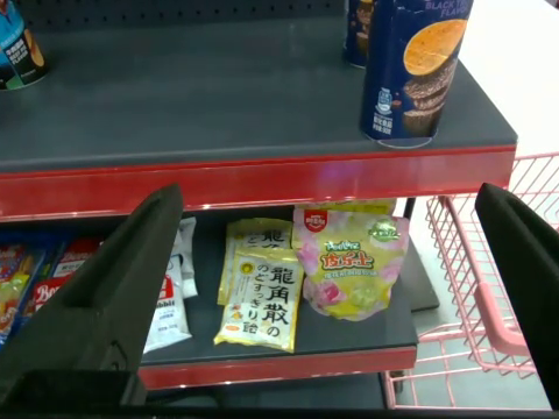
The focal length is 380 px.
Can you tell how far the spot at pixel (x=296, y=126) is from the camera in cm?
Answer: ~33.1 cm.
How far away from the viewer does the spot at pixel (x=558, y=30) sit in cm?
Answer: ~221.3 cm.
What's the camera's distance to the spot at pixel (x=388, y=292) in cm?
Answer: ~62.1 cm.
Estimate the depth separation of the spot at pixel (x=269, y=27) relative to the spot at pixel (x=417, y=50). In cm, please.
Answer: ~26.2 cm.
